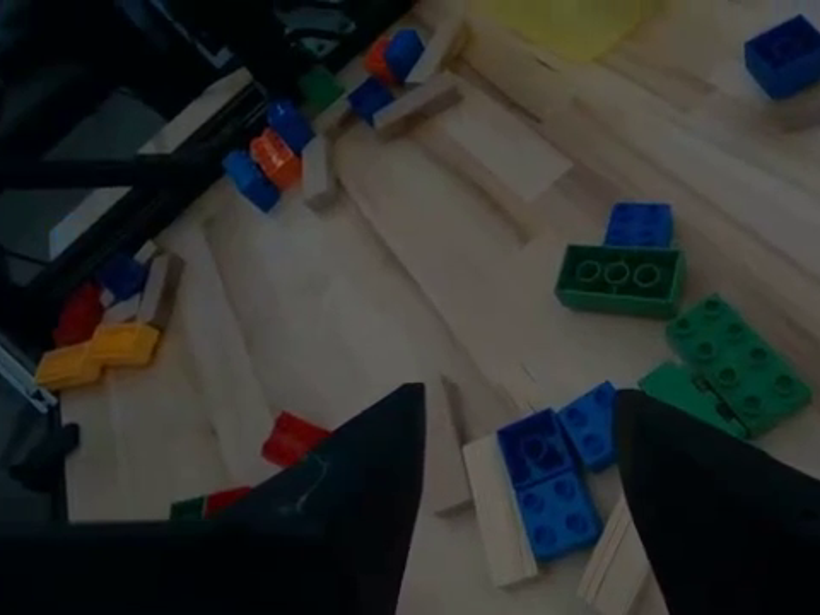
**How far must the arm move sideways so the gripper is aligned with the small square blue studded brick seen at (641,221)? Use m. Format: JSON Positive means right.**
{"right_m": 0.082}

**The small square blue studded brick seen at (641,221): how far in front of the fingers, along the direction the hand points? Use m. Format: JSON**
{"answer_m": 0.213}

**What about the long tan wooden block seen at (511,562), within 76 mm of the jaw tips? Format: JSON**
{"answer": false}

